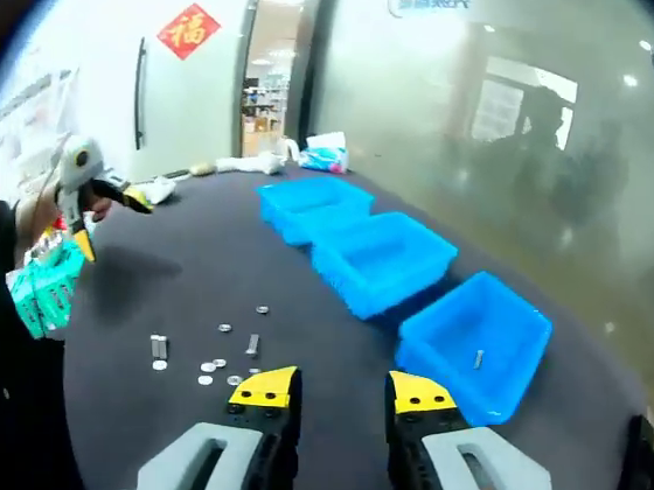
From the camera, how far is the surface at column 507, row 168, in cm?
35cm.
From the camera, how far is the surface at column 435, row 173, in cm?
49cm.
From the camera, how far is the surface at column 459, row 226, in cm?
47cm.
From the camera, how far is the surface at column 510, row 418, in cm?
14cm.
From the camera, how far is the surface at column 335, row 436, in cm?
15cm.
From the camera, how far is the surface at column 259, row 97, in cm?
399cm.
